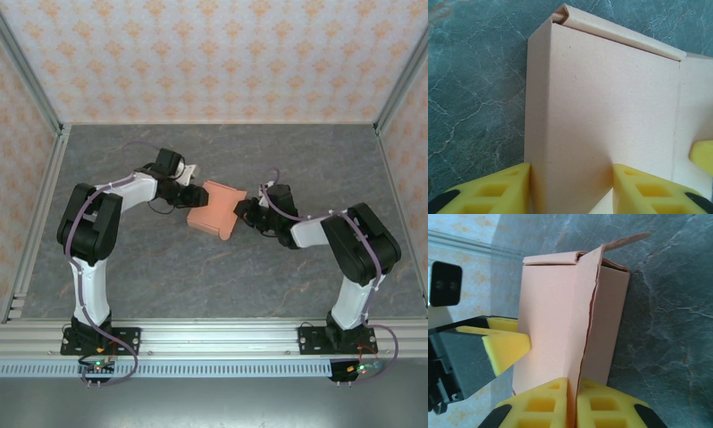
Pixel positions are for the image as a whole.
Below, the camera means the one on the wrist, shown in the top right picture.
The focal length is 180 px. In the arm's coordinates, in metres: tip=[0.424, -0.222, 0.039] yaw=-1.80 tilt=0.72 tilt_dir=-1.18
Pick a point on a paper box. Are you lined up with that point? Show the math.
Paper box: pixel (606, 102)
Going straight down, the gripper lands at: (570, 172)
Error right in the picture ~ 0.014 m
Error up in the picture ~ 0.037 m
Picture right, in the arm's axes = (cos(yaw), sin(yaw)) = (cos(-1.80), sin(-1.80)) = (-0.227, -0.974)
Picture up, in the arm's axes = (-sin(yaw), cos(yaw)) = (0.974, -0.227)
Move = error right * picture right + error up * picture up = 0.014 * (-0.227, -0.974) + 0.037 * (0.974, -0.227) = (0.033, -0.022) m
Goal = tip + move = (0.424, -0.222) + (0.033, -0.022) = (0.457, -0.244) m
Distance to move = sqrt(0.033**2 + (-0.022)**2) = 0.040 m
Lined up (within 0.02 m)? 0.040 >= 0.02, so no
